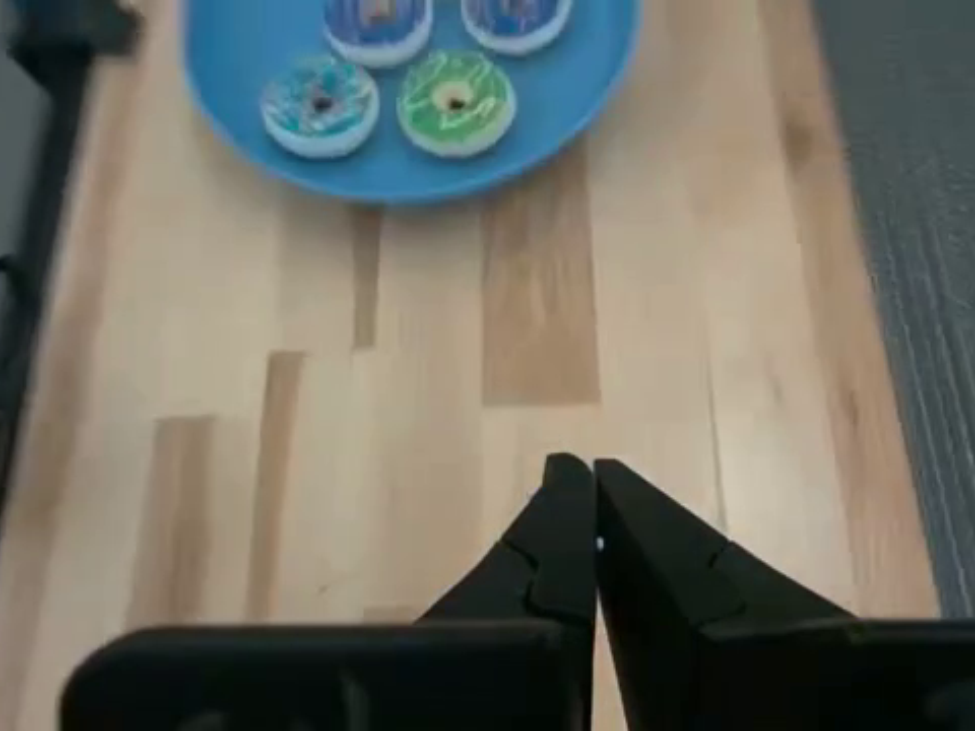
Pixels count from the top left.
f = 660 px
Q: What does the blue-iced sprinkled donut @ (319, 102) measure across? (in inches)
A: 1.9
